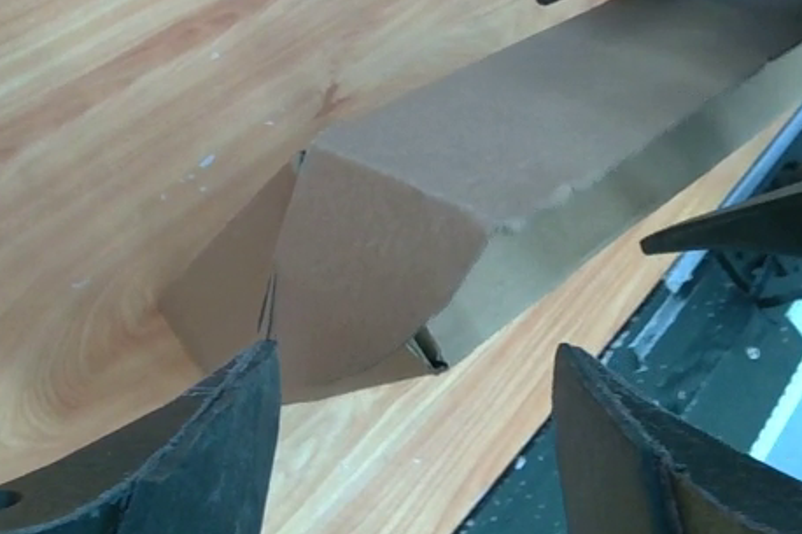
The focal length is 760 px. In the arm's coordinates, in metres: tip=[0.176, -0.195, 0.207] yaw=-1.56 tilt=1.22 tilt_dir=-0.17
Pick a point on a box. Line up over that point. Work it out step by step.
Box: pixel (452, 198)
Where the gripper would land: (352, 380)
Error right in the image ≈ 0.001 m
Error up in the image ≈ 0.030 m
Image right, in the arm's axes = (cos(yaw), sin(yaw)) = (cos(-1.56), sin(-1.56)) = (0.011, -1.000)
Image up, in the arm's axes = (-sin(yaw), cos(yaw)) = (1.000, 0.011)
Move = error right × image right + error up × image up = 0.001 × (0.011, -1.000) + 0.030 × (1.000, 0.011) = (0.030, -0.001) m
New position = tip + move = (0.176, -0.195) + (0.030, -0.001) = (0.206, -0.196) m
Distance to move = √(0.030² + (-0.001)²) = 0.030 m
Lined up before moving (within 0.02 m)? 0.030 ≥ 0.02, so no
